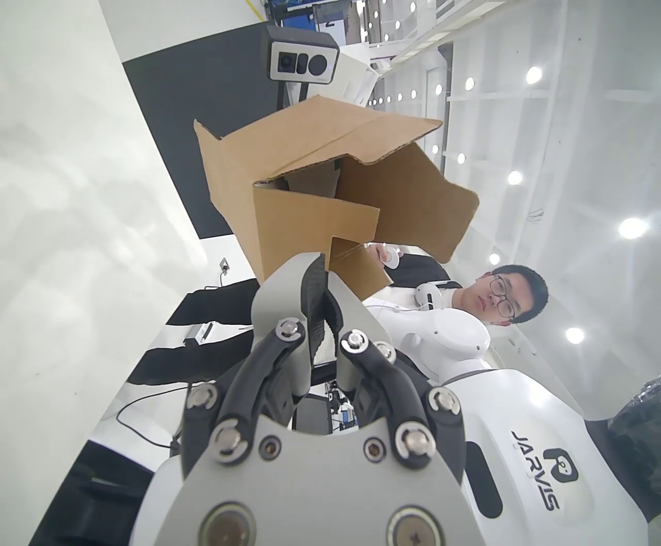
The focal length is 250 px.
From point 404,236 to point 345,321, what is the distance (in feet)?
0.242

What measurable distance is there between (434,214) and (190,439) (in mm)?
133

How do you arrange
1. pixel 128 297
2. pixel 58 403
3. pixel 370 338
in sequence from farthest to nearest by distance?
pixel 128 297
pixel 58 403
pixel 370 338

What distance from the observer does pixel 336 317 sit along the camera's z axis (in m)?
0.105

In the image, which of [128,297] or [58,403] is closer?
[58,403]

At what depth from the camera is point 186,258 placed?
1.787ft

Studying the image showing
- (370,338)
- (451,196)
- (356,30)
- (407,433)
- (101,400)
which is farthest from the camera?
(356,30)

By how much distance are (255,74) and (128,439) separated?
1248 mm

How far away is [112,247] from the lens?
0.367 m

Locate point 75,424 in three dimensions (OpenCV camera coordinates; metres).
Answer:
(-0.306, 0.183, 0.278)

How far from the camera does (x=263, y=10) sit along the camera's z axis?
4.081 metres

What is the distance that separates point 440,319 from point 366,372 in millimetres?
435

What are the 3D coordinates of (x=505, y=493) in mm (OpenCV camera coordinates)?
(176, 208, 215)

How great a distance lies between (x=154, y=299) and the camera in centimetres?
43.8

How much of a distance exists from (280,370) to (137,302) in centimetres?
43.7

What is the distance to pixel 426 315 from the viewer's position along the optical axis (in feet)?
1.551

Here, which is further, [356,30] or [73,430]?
[356,30]

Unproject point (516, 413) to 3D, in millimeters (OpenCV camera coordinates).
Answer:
(220, 156, 266)

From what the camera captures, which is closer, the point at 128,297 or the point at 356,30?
the point at 128,297

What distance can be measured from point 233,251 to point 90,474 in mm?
1904

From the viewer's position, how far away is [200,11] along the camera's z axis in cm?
203.2

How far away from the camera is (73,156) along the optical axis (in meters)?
0.316

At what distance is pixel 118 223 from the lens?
0.382m
